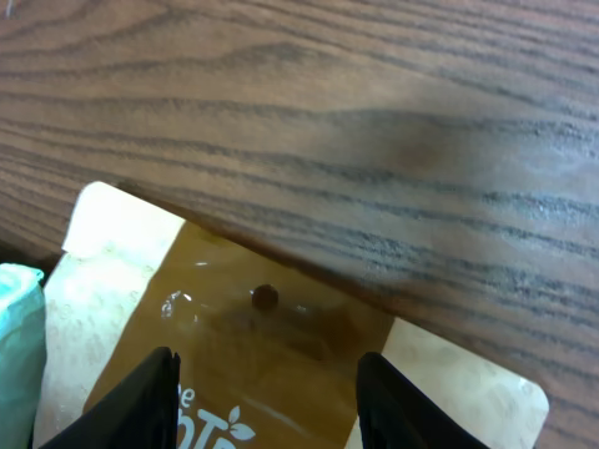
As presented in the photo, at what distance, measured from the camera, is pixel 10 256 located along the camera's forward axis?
173 millimetres

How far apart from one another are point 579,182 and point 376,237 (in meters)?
0.053

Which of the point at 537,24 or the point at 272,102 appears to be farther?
the point at 272,102

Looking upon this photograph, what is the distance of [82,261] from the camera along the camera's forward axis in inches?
5.35

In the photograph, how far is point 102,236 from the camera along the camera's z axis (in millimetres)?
139

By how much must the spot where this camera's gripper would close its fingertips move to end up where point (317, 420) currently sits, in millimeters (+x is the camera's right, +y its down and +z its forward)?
(10, 19, 16)

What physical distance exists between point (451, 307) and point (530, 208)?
0.034 metres

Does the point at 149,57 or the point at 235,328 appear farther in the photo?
the point at 149,57

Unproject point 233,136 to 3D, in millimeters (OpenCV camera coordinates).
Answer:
(-22, -30, 137)

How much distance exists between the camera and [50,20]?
16.1 centimetres

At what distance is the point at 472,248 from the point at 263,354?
0.066 metres

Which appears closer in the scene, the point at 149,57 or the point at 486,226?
the point at 486,226

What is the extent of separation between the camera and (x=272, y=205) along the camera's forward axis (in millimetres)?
133

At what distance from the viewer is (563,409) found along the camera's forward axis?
4.32 inches

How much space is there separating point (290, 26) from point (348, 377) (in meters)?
0.109

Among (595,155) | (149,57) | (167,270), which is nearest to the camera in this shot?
(595,155)

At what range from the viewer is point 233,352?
0.383ft

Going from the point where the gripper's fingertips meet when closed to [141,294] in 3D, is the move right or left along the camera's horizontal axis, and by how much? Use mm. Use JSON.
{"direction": "left", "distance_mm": 44}

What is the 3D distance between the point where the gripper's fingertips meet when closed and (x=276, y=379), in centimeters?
2.1

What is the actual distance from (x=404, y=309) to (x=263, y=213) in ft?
0.175

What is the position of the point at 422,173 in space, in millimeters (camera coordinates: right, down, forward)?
(35, -15, 119)

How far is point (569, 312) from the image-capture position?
109 millimetres

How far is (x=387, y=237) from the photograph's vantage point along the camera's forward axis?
12.2 centimetres

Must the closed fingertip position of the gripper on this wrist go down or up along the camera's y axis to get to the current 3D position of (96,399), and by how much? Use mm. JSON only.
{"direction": "down", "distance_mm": 18}

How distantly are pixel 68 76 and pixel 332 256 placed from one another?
0.130 m

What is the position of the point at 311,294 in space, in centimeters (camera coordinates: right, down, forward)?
(0.3, 2.2, 12.5)

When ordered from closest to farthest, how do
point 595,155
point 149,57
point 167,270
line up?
point 595,155, point 167,270, point 149,57
